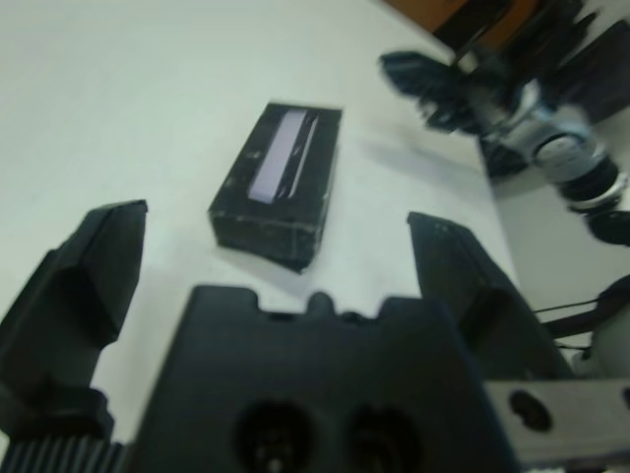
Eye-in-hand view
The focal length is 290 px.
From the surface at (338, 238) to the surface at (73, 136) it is 17 centimetres.
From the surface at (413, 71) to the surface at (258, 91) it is 13 centimetres.
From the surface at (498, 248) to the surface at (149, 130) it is 32 centimetres.
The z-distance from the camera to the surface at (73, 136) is 16 centimetres.
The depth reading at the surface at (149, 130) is 18 centimetres.
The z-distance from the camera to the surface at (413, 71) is 24 centimetres.
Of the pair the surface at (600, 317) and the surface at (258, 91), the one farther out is the surface at (600, 317).
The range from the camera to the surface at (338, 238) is 21 centimetres.
